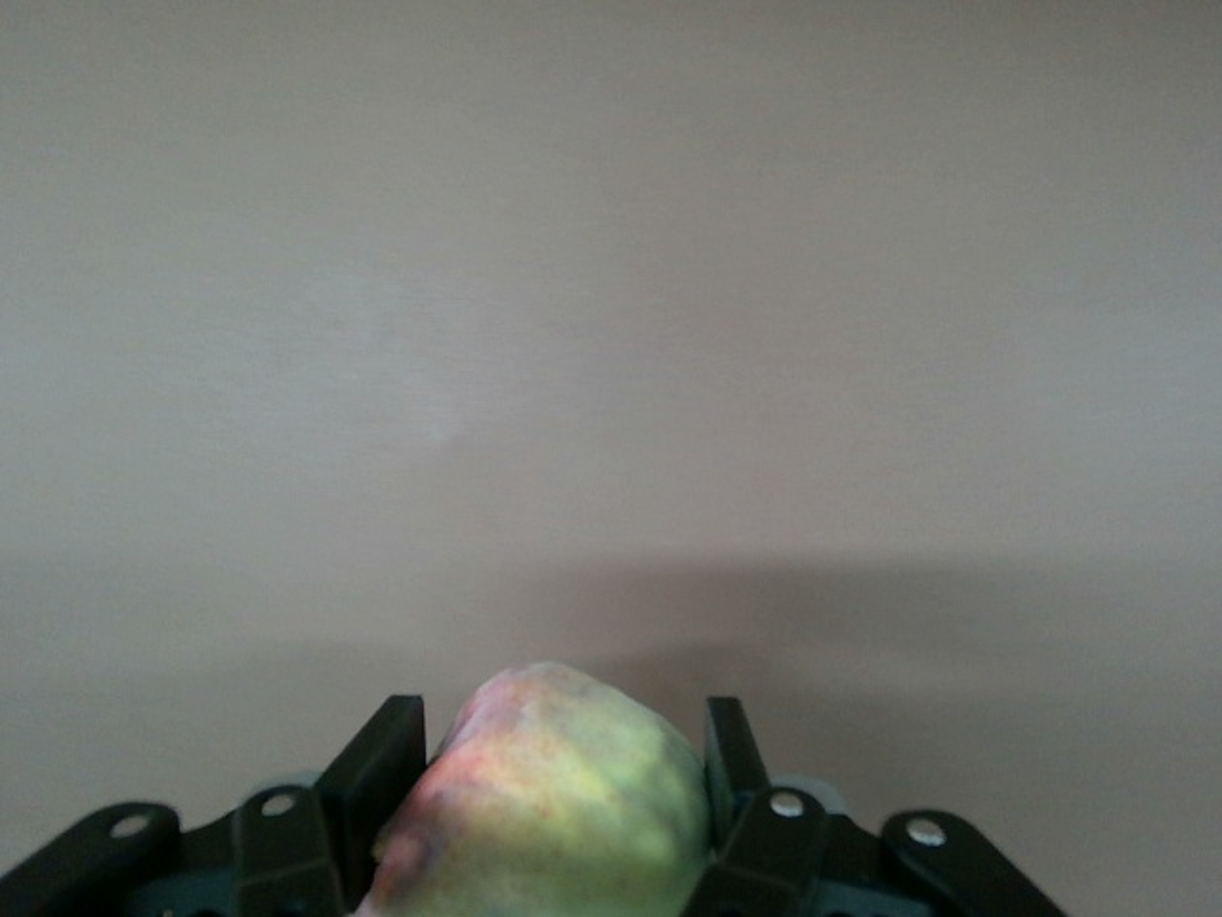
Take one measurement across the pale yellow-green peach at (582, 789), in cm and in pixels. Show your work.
Physical size ≈ 5.2 cm
Edge pixels: (413, 789), (703, 789)
Apparent size = 703 - 413 = 290 px
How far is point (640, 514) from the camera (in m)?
0.264
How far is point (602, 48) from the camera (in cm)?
26.8
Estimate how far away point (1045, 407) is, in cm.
26.3
